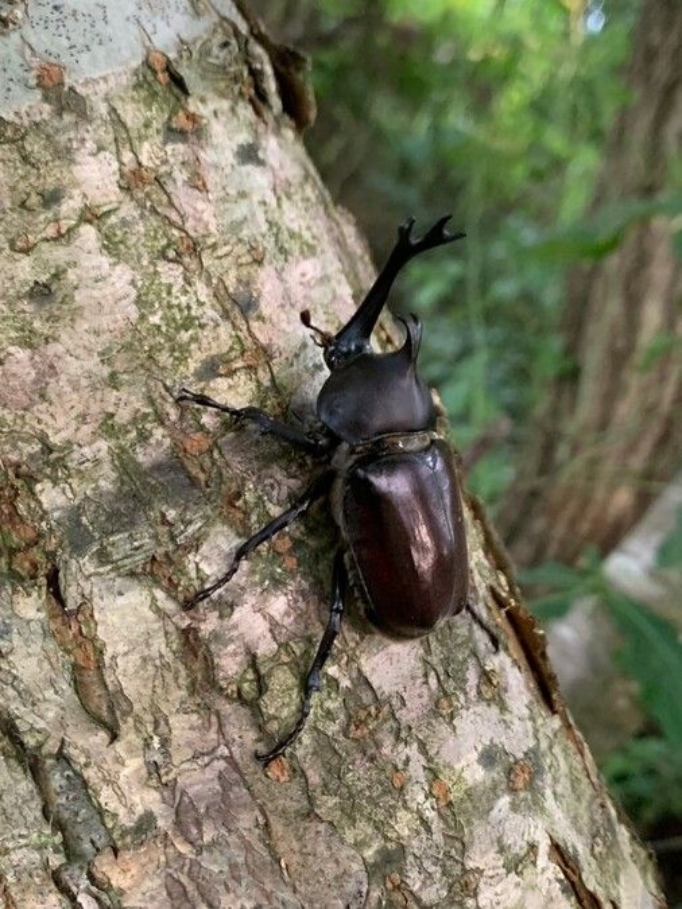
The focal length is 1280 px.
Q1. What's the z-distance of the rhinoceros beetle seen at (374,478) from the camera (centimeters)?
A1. 22.6

